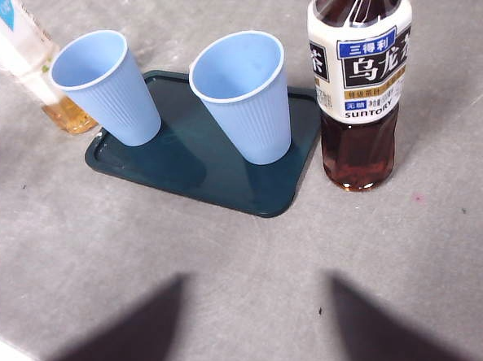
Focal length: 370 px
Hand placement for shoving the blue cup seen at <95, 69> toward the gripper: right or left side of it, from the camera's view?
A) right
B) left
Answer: B
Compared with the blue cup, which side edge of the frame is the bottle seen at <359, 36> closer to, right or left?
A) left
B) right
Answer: B
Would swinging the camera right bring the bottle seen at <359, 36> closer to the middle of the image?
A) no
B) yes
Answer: B
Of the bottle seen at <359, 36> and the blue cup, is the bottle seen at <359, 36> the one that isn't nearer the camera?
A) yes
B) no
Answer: B
